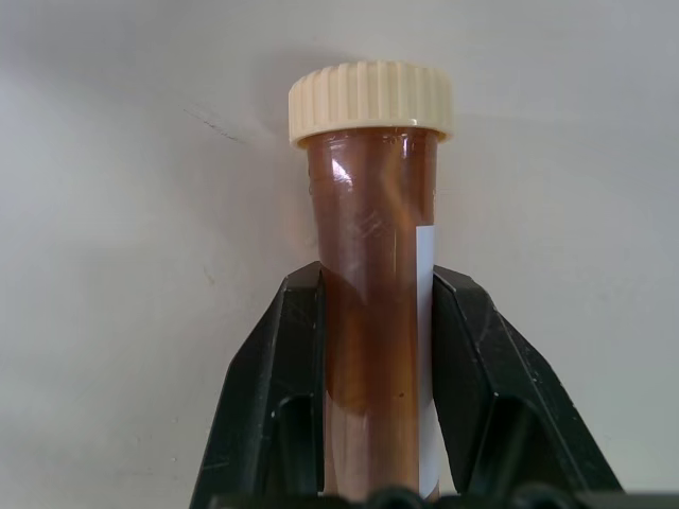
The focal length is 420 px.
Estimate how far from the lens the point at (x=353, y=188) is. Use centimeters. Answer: about 7.8 centimeters
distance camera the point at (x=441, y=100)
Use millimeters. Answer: about 81 millimeters
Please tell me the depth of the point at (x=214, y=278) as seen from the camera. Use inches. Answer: about 4.2 inches
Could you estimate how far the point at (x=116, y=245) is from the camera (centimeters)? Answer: about 10.4 centimeters
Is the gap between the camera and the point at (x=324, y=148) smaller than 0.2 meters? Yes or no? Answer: yes
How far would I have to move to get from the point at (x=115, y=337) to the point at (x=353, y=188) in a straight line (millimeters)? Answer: about 73 millimeters
